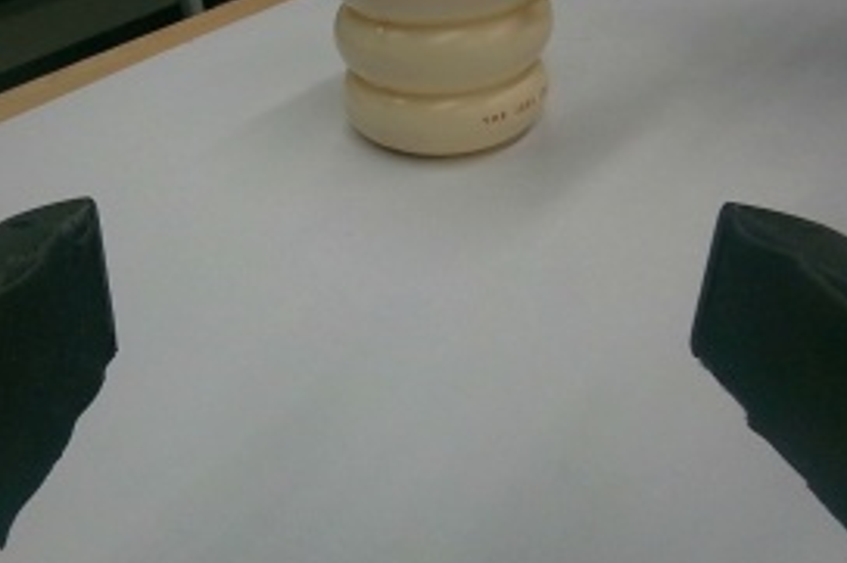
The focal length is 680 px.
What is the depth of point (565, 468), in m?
0.19
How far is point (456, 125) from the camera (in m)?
0.31
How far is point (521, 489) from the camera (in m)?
0.19
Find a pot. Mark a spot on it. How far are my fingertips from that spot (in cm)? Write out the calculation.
Where the fingertips would meet: pixel (415, 273), depth ~ 11.2 cm
Pot: pixel (446, 20), depth ~ 28.3 cm
Forward = object depth - fingertip depth = 28.3 - 11.2 = 17.1 cm
Right of the fingertips ~ 2.8 cm
Down from the fingertips ~ -10.3 cm
Straight-line distance = sqrt(forward**2 + right**2 + down**2) = sqrt(17.1**2 + 2.8**2 + (-10.3)**2) = 20.2 cm
